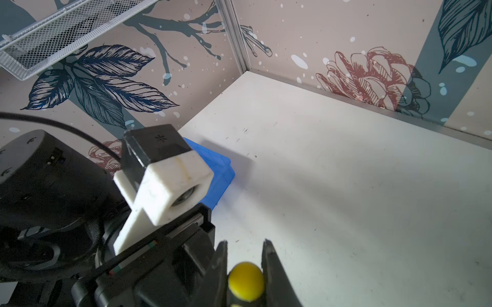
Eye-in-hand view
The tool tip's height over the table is 254 millimeters.
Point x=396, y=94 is 18 millimeters above the table.
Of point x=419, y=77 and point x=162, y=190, point x=419, y=77 is lower.
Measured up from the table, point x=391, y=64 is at 79 millimeters.
